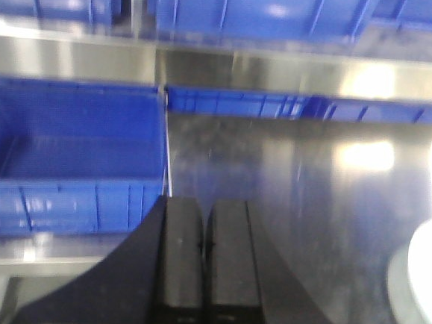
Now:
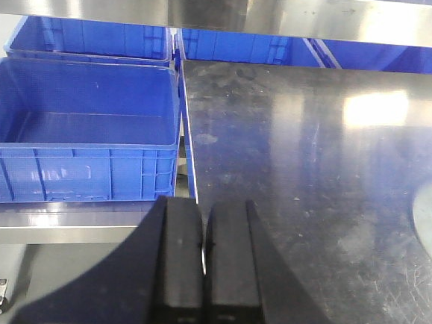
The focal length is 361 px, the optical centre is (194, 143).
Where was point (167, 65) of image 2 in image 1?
[155, 91]
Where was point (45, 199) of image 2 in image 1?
[30, 231]
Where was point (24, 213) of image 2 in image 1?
[9, 246]
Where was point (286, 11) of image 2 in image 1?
[270, 68]
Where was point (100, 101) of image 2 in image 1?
[88, 126]
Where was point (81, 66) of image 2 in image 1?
[69, 92]
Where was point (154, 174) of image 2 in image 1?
[141, 205]
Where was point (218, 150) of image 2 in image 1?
hidden
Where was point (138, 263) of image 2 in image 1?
on the gripper
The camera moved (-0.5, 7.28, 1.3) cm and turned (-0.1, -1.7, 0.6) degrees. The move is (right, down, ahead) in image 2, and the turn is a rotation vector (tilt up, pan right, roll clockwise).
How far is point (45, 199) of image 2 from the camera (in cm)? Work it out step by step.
In image 1: (30, 231)
Lens distortion: small
Corrected for the turn = (30, 231) rotated by (0.1, 1.7, -0.6) degrees = (44, 231)
Disparity in y = 231 - 199 = 32 px
Pixels from centre = 231 - 143 = 88 px
Depth = (focal length · move down - pixels from centre · move ahead) / disparity = (361 · 7.28 - 88 · 1.3) / 32 = (2628.08 - 114.4) / 32 = 2513.68 / 32 = 78.6 cm
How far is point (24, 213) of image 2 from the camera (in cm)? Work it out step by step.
In image 1: (9, 246)
Lens distortion: small
Corrected for the turn = (9, 246) rotated by (0.1, 1.7, -0.6) degrees = (23, 246)
Disparity in y = 246 - 213 = 33 px
Pixels from centre = 246 - 143 = 103 px
Depth = (focal length · move down - pixels from centre · move ahead) / disparity = (361 · 7.28 - 103 · 1.3) / 33 = (2628.08 - 133.9) / 33 = 2494.18 / 33 = 75.6 cm
